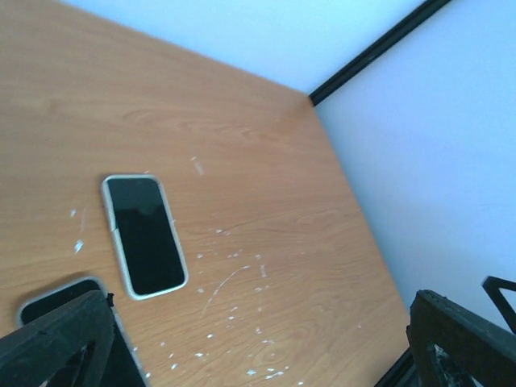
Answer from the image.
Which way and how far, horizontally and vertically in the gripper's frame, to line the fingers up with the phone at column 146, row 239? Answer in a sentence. It's 13.3 centimetres left and 13.3 centimetres down in the gripper's frame.
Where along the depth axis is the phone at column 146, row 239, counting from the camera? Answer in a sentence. The scene depth at the phone at column 146, row 239 is 37.2 centimetres.
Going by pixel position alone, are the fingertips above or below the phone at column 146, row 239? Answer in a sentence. The fingertips appear below the phone at column 146, row 239 in the frame.
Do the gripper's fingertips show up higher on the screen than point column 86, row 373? Yes.
